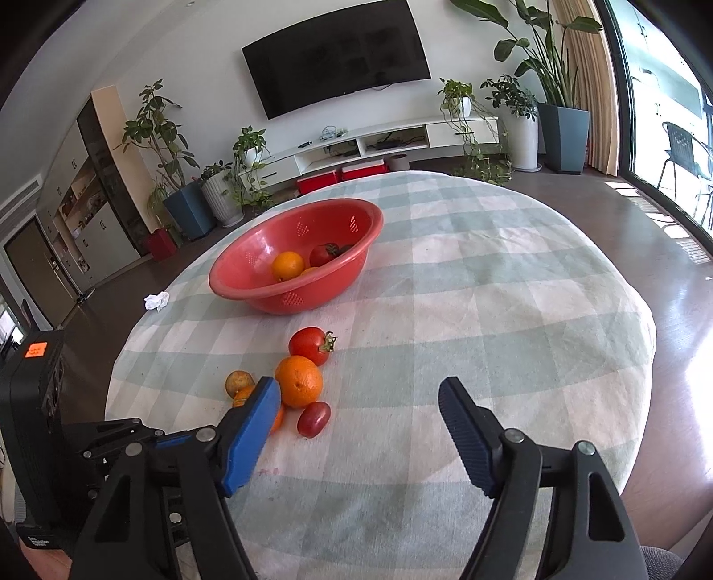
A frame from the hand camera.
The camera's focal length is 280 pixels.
<question>The point at (200,229) farther than the point at (358,470) by, in millimetres?</question>
<answer>The point at (200,229) is farther from the camera than the point at (358,470) by 2056 mm.</answer>
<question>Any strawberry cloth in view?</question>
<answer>nope</answer>
<question>Which one is more distant from the lens: the point at (448,441) or the point at (458,101)?</question>
<answer>Between the point at (458,101) and the point at (448,441), the one that lies farther from the camera is the point at (458,101).</answer>
